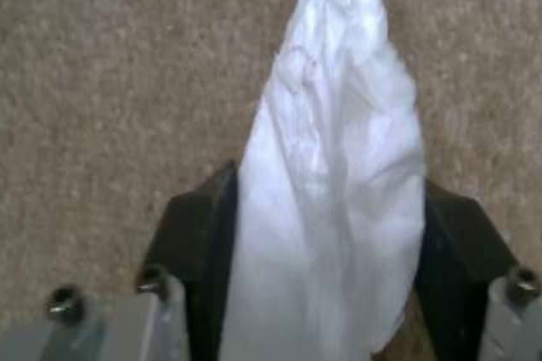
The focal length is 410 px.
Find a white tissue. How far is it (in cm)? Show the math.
Position in the image: (332, 166)
Endpoints: (242, 163), (422, 198)
Span in pixels = √((422 - 242)² + (198 - 163)²) = 183 px
Physical span ≈ 4.8 cm
Distance from the camera = focal length · physical span / span in pixels = 410 · 4.8 / 183 = 10.8 cm
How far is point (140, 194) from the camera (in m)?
0.122
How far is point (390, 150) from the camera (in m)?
0.108
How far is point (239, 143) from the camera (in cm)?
12.4
